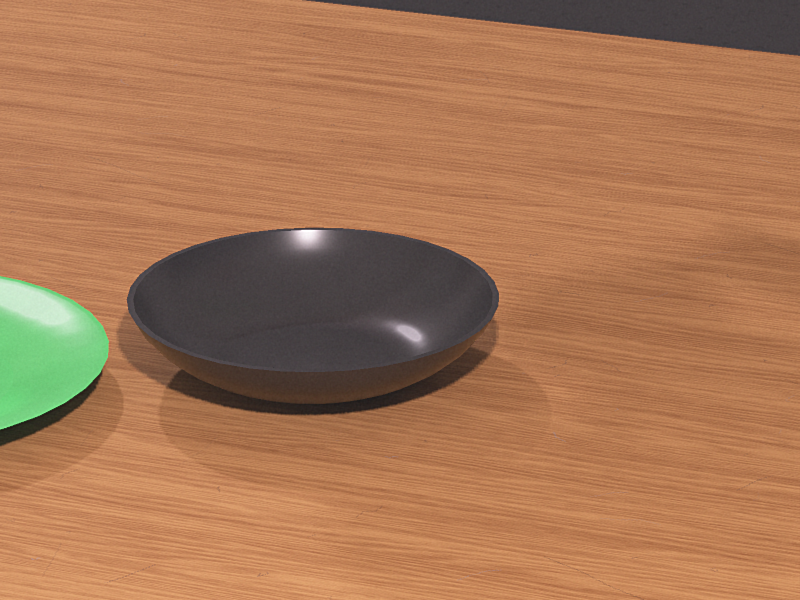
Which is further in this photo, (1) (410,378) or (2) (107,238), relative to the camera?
(2) (107,238)

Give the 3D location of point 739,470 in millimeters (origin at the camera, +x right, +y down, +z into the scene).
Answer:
(147, 74, 1616)

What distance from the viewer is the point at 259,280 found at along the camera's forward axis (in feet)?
5.798

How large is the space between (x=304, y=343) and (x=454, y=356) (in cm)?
9.8

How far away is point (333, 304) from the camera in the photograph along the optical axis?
1763 mm

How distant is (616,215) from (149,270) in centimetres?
27.9

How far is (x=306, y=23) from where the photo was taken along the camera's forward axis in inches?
85.50

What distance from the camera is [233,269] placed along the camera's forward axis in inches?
69.49

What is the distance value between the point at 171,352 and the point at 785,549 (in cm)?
29.3

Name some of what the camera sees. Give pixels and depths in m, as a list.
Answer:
- bowl (313, 312): 1.761 m

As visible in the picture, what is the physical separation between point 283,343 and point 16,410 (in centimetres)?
14.9

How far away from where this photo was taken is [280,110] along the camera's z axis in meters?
2.035

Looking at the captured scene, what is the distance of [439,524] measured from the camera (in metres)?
1.567

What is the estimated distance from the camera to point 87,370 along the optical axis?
1673mm

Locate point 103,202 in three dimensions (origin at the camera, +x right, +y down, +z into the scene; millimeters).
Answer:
(-152, -50, 1909)

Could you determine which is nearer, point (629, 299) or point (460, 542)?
point (460, 542)

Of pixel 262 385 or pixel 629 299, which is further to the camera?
pixel 629 299

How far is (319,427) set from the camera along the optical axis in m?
1.656
